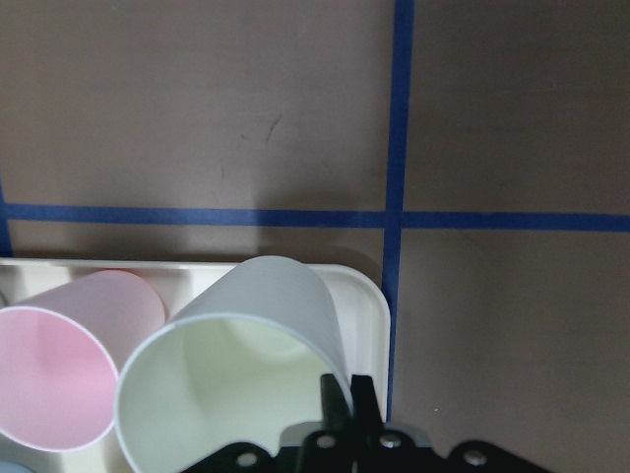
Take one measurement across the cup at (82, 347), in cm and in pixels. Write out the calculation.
Physical size ≈ 8.6 cm
Edge pixels: (82, 277), (82, 447)
Size in the image = 447 - 277 = 170 px
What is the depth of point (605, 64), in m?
0.239
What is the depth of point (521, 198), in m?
0.259
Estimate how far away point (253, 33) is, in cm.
24.4
